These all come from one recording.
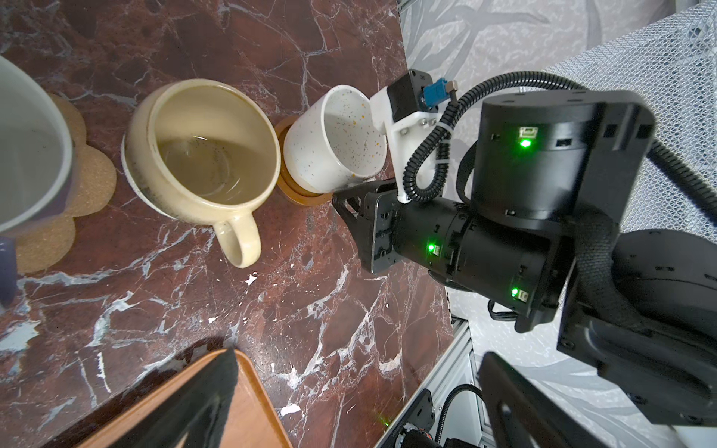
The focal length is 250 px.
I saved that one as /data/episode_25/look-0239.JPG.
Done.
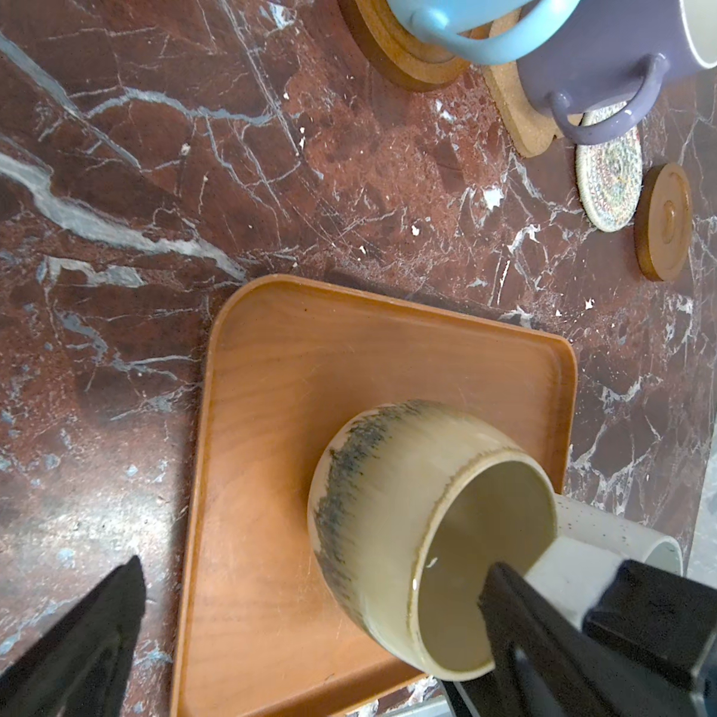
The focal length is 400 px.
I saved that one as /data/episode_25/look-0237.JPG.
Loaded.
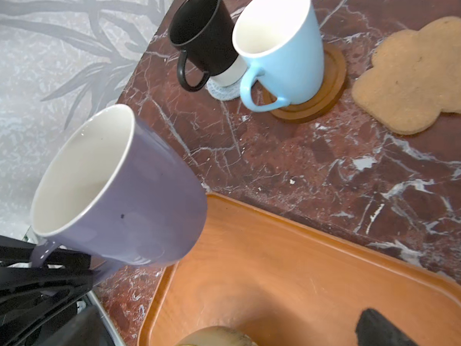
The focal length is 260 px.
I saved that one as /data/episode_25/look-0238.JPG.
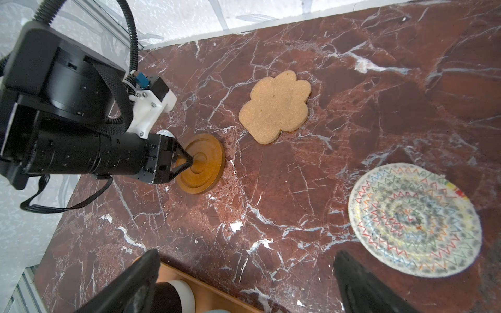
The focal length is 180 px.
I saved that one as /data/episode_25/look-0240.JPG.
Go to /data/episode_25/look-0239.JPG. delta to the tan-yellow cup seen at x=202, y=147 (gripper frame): Left by 15 cm, up by 4 cm, forward by 19 cm.
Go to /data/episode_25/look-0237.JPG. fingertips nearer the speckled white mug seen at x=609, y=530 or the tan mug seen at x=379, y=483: The tan mug.
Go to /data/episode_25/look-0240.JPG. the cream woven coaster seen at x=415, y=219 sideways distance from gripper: Right by 18 cm.
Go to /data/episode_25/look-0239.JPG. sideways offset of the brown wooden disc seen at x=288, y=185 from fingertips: Left by 8 cm.
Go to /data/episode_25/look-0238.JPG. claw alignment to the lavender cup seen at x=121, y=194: Left by 5 cm, up by 1 cm.
